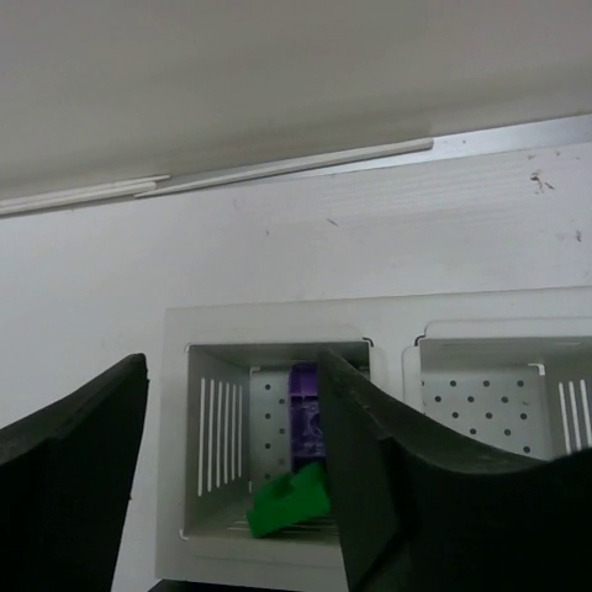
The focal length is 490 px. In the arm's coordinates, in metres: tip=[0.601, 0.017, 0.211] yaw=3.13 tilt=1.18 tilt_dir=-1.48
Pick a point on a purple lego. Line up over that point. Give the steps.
Purple lego: pixel (308, 449)
Going straight down, the gripper lands at: (291, 394)
Error right in the image ≈ 0.007 m
Error up in the image ≈ -0.028 m
Image right, in the arm's axes = (cos(yaw), sin(yaw)) = (cos(3.13), sin(3.13)) = (-1.000, 0.012)
Image up, in the arm's axes = (-sin(yaw), cos(yaw)) = (-0.012, -1.000)
Move = error right × image right + error up × image up = 0.007 × (-1.000, 0.012) + (-0.028) × (-0.012, -1.000) = (-0.007, 0.028) m
New position = tip + move = (0.601, 0.017) + (-0.007, 0.028) = (0.594, 0.045) m
Length of the move = √((-0.007)² + 0.028²) = 0.029 m
Lined up before moving (within 0.02 m)? 0.029 ≥ 0.02, so no
